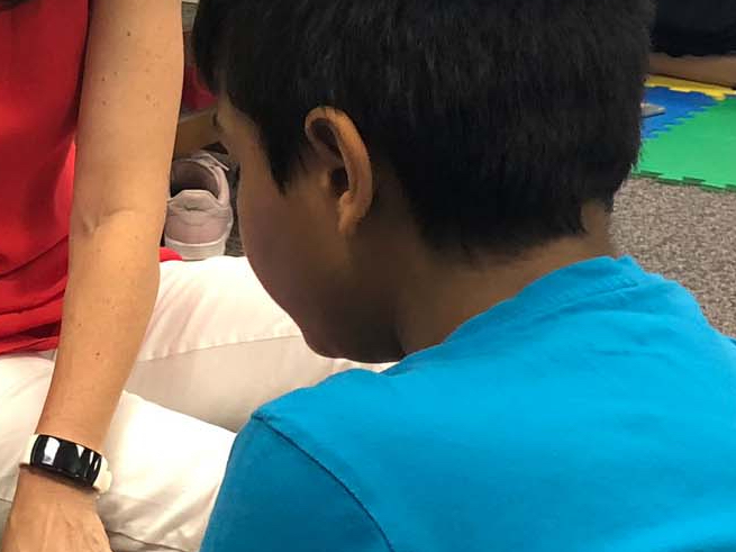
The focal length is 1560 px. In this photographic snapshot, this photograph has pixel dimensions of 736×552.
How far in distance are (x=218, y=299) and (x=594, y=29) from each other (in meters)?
0.76

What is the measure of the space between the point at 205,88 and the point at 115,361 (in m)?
0.46

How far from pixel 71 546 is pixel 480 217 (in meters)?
0.53

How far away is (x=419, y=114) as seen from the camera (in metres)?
0.60

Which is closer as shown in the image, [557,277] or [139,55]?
[557,277]

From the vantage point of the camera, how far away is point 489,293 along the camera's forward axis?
632 mm

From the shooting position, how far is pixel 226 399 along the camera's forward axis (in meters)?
1.34

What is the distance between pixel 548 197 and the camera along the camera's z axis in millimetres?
619

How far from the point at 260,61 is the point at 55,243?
2.27ft

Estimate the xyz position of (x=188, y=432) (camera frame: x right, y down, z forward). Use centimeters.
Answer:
(-14, 12, 118)

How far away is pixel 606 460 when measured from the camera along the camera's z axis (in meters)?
0.53

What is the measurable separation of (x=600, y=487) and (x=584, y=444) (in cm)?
1

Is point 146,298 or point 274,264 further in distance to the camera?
point 146,298

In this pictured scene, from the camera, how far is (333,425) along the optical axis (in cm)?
53

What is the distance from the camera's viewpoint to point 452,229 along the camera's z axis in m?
0.62

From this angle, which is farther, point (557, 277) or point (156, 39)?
point (156, 39)

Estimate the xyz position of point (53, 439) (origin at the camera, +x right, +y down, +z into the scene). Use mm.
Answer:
(-219, 114, 1071)

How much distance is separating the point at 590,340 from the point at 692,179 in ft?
6.69

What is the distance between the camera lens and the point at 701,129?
9.57 ft

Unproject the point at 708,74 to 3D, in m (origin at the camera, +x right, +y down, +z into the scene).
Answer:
(0.68, -0.40, 3.29)

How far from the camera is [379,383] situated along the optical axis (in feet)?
1.78
